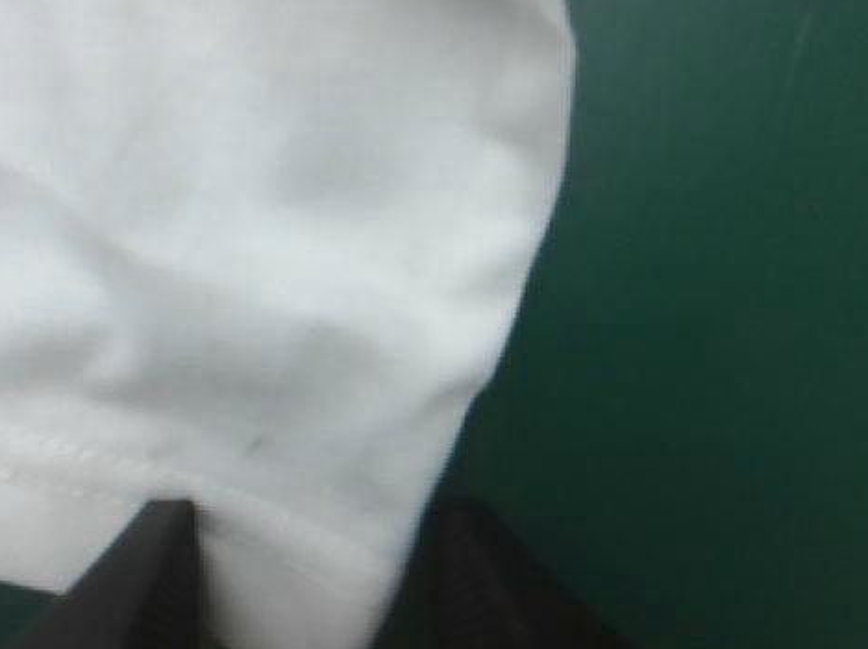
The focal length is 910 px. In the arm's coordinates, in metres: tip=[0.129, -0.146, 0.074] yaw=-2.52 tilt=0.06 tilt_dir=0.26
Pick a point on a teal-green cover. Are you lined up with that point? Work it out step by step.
Teal-green cover: at (728, 294)
Where the gripper would land: (325, 562)
Error right in the image: about 0.045 m
Error up in the image: about 0.038 m
Image right, in the arm's axes = (cos(yaw), sin(yaw)) = (cos(-2.52), sin(-2.52)) = (-0.813, -0.582)
Image up, in the arm's axes = (-sin(yaw), cos(yaw)) = (0.582, -0.813)
Move = error right * image right + error up * image up = 0.045 * (-0.813, -0.582) + 0.038 * (0.582, -0.813) = (-0.014, -0.057) m
Goal = tip + move = (0.129, -0.146) + (-0.014, -0.057) = (0.115, -0.203) m
Distance to move = sqrt((-0.014)^2 + (-0.057)^2) = 0.059 m
Lined up (within 0.02 m)? 0.059 >= 0.02, so no
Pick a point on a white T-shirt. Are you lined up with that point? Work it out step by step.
White T-shirt: at (100, 257)
Where the gripper would land: (325, 562)
Error right in the image: about -0.025 m
Error up in the image: about 0.042 m
Image right, in the arm's axes = (cos(yaw), sin(yaw)) = (cos(-2.52), sin(-2.52)) = (-0.813, -0.582)
Image up, in the arm's axes = (-sin(yaw), cos(yaw)) = (0.582, -0.813)
Move = error right * image right + error up * image up = -0.025 * (-0.813, -0.582) + 0.042 * (0.582, -0.813) = (0.045, -0.020) m
Goal = tip + move = (0.129, -0.146) + (0.045, -0.020) = (0.174, -0.166) m
Distance to move = sqrt(0.045^2 + (-0.020)^2) = 0.049 m
Lined up (within 0.02 m)? 0.049 >= 0.02, so no
